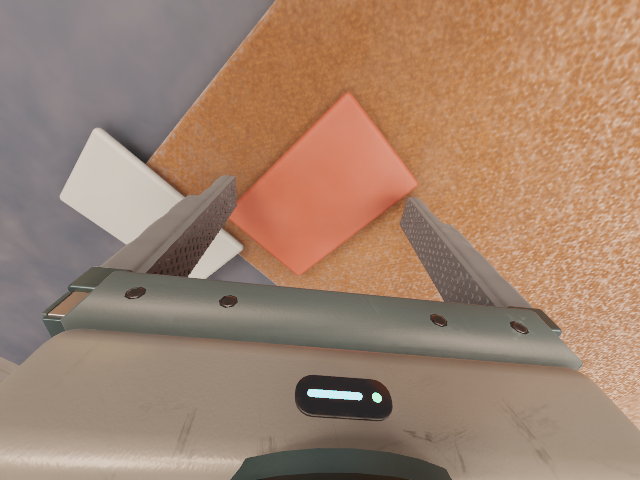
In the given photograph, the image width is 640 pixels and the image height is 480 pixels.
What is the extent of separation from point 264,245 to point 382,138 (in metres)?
0.134

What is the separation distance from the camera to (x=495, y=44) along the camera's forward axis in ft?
0.579

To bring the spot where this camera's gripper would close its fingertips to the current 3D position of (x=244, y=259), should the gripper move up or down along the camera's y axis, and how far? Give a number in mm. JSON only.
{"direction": "down", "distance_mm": 50}

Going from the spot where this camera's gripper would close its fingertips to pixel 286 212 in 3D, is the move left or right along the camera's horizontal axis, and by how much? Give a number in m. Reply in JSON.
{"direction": "left", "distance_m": 0.030}

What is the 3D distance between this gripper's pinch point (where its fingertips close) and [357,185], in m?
0.034

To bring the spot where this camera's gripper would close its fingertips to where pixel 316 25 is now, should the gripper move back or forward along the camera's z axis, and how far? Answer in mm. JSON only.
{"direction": "back", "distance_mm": 35}

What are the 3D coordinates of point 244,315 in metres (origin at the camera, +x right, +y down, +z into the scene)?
(-0.019, 0.019, 0.068)

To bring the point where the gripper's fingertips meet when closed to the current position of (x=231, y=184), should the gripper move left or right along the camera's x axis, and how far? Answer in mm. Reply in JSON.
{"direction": "left", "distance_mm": 63}

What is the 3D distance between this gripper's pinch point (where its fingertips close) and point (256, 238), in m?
0.073

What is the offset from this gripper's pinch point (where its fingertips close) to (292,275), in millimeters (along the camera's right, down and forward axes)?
(-29, 66, 65)

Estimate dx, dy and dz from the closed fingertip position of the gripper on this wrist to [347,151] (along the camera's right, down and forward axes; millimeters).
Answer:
(20, -37, -4)

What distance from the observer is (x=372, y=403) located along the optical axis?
0.051 m

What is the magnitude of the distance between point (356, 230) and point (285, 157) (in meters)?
0.086

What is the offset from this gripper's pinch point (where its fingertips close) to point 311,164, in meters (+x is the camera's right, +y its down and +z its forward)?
(-0.008, -0.029, 0.001)

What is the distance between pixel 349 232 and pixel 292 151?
0.084m

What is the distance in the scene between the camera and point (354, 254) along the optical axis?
259 millimetres

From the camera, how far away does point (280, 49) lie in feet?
0.581

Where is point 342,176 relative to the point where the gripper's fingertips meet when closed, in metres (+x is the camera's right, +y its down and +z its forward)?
(0.017, -0.021, 0.006)

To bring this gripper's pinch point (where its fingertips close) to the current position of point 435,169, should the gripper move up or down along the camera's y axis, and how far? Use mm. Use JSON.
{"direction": "up", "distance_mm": 28}

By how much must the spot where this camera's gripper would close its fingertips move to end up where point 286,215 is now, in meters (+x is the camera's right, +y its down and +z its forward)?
(-0.030, 0.009, 0.023)
